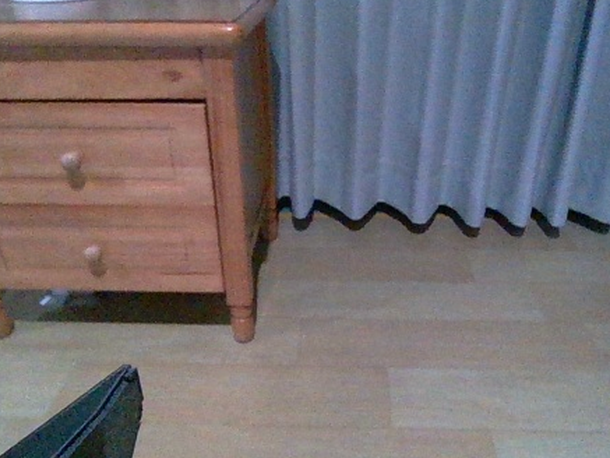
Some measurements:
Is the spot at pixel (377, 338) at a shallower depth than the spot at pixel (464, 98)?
Yes
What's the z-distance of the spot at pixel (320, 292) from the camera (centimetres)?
109.1 cm
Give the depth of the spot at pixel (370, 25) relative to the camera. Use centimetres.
107.7 cm
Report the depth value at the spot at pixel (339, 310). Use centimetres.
103.5 cm
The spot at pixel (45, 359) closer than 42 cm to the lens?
No
